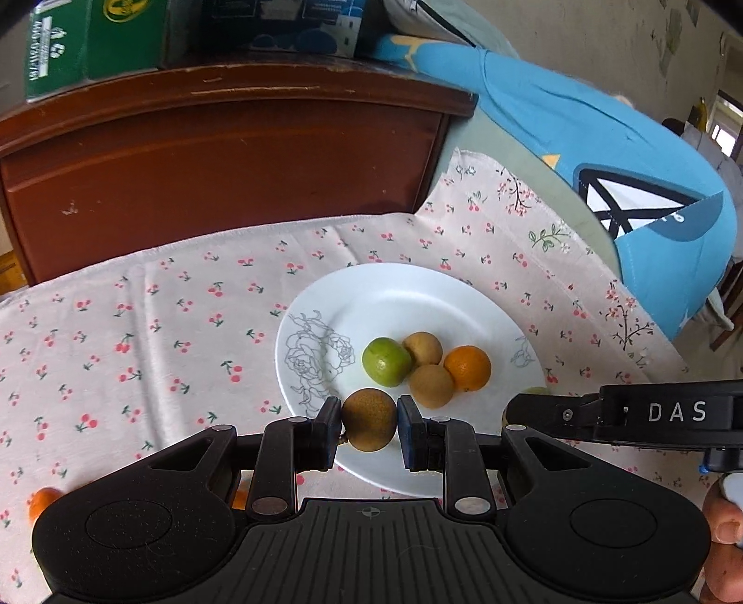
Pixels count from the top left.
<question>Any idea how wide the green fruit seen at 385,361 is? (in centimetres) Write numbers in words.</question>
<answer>three centimetres</answer>
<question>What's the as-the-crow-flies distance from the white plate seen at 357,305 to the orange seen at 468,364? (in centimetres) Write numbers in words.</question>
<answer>ten centimetres</answer>
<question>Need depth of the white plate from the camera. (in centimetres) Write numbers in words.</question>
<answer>twenty-eight centimetres</answer>
